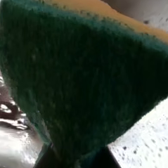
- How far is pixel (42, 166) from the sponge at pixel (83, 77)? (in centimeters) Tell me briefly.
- A straight line from pixel (42, 166) to the sponge at pixel (83, 77) would be 3.0 cm long.
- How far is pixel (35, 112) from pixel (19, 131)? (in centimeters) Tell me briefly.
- A straight line from pixel (35, 112) to pixel (19, 131) would be 7.7 cm long.
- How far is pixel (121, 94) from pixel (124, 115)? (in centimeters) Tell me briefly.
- A straight line from pixel (121, 94) to pixel (124, 115) would be 0.6 cm long.
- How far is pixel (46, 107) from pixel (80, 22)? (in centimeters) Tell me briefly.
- A straight line from pixel (46, 107) to pixel (80, 22) would be 2.8 cm long.
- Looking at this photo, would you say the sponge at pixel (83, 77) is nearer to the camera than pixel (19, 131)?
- Yes
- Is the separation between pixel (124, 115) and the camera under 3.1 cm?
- No
